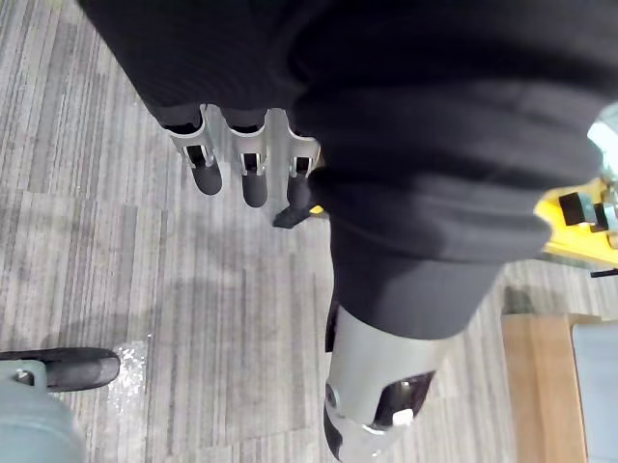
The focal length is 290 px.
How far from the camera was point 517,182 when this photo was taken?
1.80 inches

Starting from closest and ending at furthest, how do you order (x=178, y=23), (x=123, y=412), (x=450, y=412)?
(x=178, y=23)
(x=123, y=412)
(x=450, y=412)

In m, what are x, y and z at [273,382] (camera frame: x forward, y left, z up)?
(0.626, 0.090, -0.300)

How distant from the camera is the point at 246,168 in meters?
0.17

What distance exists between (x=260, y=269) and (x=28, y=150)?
471 mm

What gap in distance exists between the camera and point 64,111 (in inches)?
21.81

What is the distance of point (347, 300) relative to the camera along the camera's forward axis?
63 millimetres

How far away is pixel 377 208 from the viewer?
50mm

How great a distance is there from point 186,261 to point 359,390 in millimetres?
590

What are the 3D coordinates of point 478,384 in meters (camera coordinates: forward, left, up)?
(0.952, -0.530, -0.463)

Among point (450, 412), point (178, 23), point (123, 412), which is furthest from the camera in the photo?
point (450, 412)

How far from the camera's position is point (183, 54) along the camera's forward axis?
0.201ft

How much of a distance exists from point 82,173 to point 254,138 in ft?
1.90

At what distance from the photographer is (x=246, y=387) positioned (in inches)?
23.55

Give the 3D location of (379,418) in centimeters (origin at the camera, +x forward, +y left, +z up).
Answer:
(6.8, -1.5, -4.1)

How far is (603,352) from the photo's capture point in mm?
900

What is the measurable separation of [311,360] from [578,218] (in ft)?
3.51

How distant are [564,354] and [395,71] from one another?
131.9 centimetres

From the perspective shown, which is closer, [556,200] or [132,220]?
[132,220]

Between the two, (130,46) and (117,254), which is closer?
(130,46)

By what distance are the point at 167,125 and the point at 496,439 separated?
1241mm

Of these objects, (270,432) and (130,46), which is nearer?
(130,46)

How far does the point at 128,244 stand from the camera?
0.55 m
